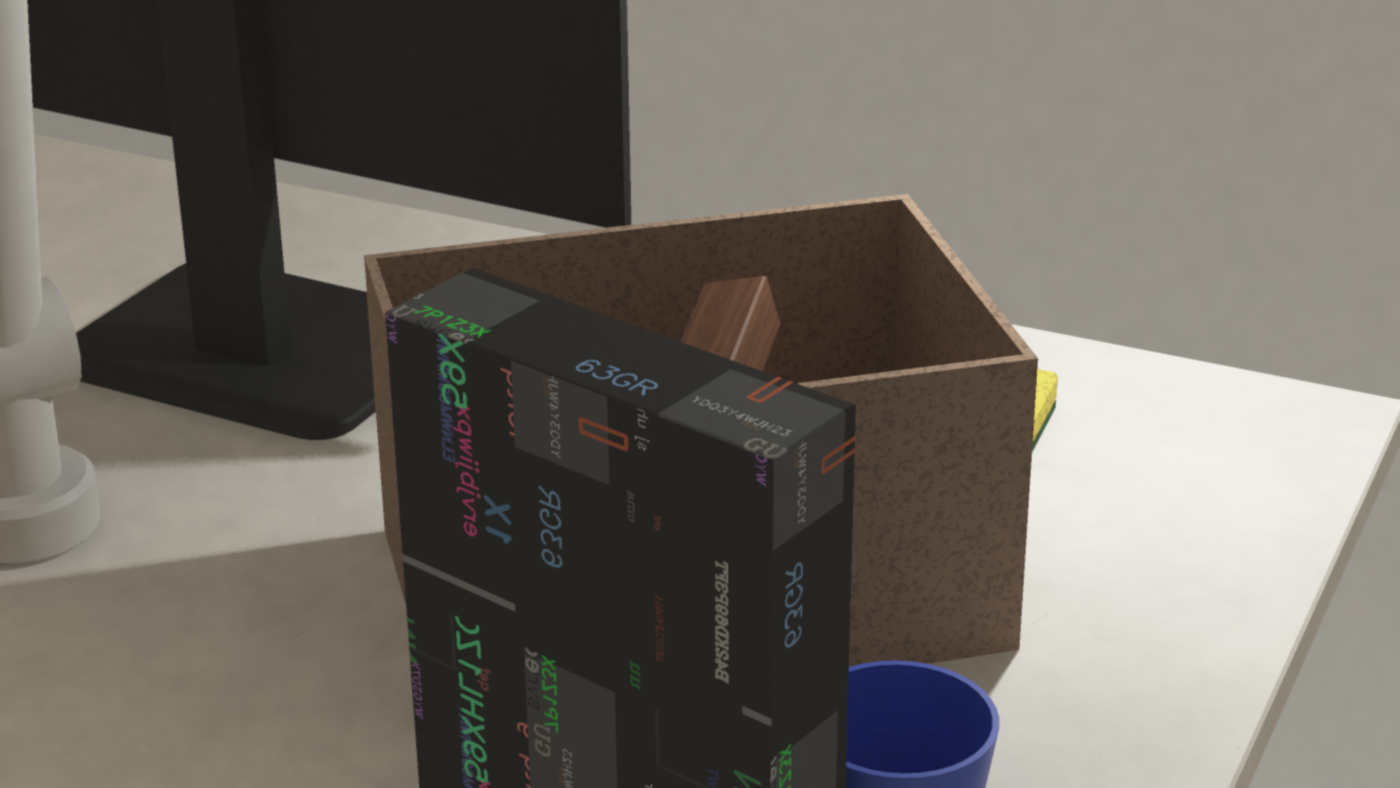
From the lens, the monitor seen at [337, 107] is about 1.51 metres away.
Between the point at [1364, 242] and the point at [1007, 599], the nearer to the camera turns out to be the point at [1007, 599].
The distance separating the point at [396, 640] and the monitor seen at [337, 107] is roughly 0.34 metres.
The depth of the point at [798, 773] is 1.05 metres.
Of the point at [396, 640] and the point at [823, 706], the more remote from the camera is the point at [396, 640].
